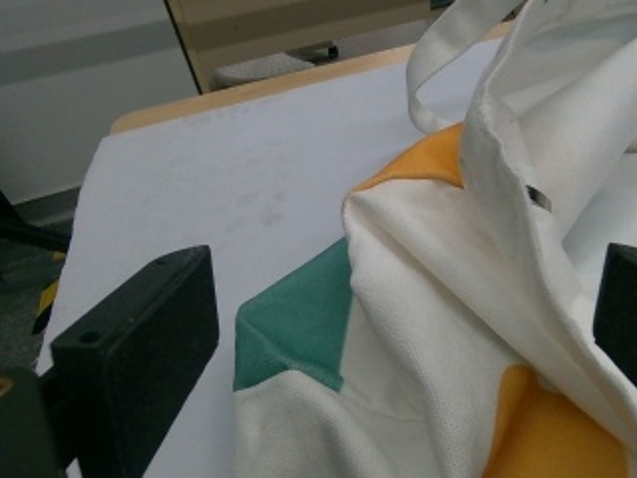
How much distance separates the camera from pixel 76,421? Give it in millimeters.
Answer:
66 mm or so.
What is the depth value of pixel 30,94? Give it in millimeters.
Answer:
Looks like 1240 mm.
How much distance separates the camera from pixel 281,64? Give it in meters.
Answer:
It's roughly 1.810 m from the lens.
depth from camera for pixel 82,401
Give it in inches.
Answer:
Maybe 2.6 in.
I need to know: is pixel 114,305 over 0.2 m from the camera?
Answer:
no
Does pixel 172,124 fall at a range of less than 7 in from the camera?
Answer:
no
